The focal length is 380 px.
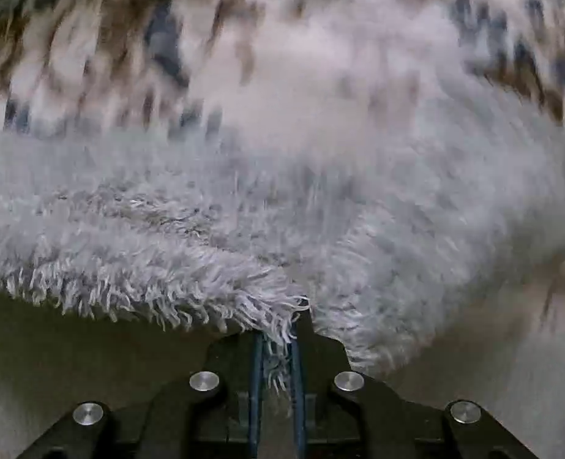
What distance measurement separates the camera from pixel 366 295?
5.58 inches

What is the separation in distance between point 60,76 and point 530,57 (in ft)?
1.18

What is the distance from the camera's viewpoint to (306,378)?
0.09 meters

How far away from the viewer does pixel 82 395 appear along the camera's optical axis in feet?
0.68

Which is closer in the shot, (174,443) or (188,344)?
(174,443)

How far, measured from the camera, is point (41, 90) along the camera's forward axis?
0.24 meters

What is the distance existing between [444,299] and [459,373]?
8.1cm

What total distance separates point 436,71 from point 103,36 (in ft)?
0.80

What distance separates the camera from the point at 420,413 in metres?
0.08

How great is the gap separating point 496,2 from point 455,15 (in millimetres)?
50

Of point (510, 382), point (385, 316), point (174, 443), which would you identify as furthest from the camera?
point (510, 382)

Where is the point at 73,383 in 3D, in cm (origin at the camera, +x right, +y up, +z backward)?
(-13.8, -10.4, -20.9)

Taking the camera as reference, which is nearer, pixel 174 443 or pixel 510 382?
pixel 174 443

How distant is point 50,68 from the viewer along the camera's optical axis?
0.783 ft

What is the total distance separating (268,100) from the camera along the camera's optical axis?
0.729ft

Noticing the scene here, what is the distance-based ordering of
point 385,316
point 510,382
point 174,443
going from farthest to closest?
1. point 510,382
2. point 385,316
3. point 174,443

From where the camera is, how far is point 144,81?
0.23 metres

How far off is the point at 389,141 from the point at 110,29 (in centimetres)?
22.2

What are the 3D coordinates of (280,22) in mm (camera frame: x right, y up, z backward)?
(-1, 141, -231)

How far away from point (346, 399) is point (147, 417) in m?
0.04

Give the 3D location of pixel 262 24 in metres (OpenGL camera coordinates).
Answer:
(-0.013, 0.140, -0.232)

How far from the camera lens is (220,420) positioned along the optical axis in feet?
0.25
